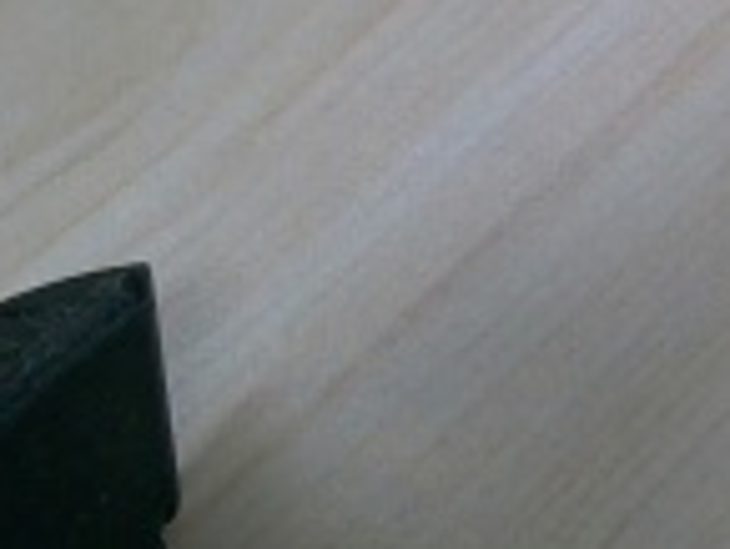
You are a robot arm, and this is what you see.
The distance from the camera to the spot at pixel (183, 224) is twelve centimetres.
The camera is separated from the spot at pixel (17, 173) by thirteen centimetres.
The straight-line distance between the spot at pixel (183, 224) and the spot at pixel (103, 365) is four centimetres.
The depth of the spot at pixel (143, 385) is nine centimetres.
A string stretched from the spot at pixel (118, 339) to the spot at pixel (450, 314) would measure four centimetres.
The spot at pixel (143, 385) and the spot at pixel (460, 138) are five centimetres apart.
